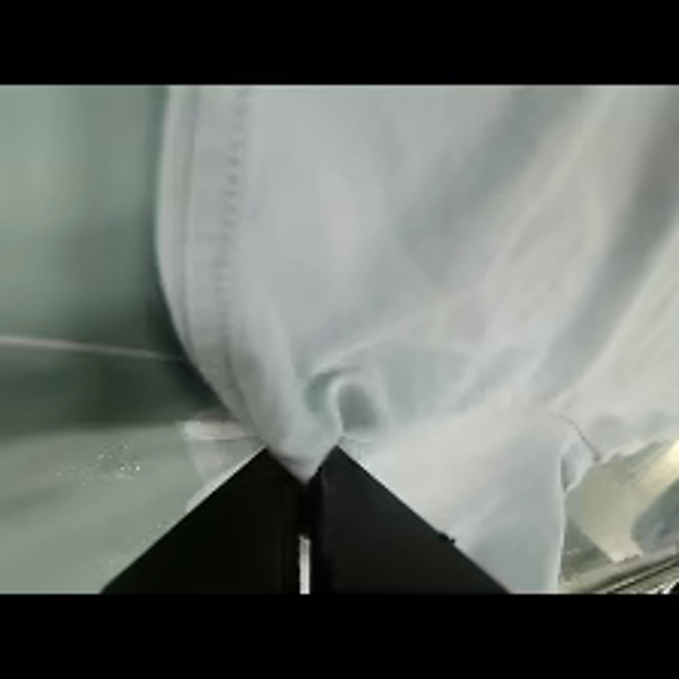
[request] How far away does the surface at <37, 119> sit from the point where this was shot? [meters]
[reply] 0.094
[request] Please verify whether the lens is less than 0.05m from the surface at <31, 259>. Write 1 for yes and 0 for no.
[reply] 0
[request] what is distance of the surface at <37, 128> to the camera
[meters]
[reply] 0.095
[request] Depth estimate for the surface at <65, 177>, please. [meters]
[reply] 0.101
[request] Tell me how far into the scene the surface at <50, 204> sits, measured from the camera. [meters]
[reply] 0.102
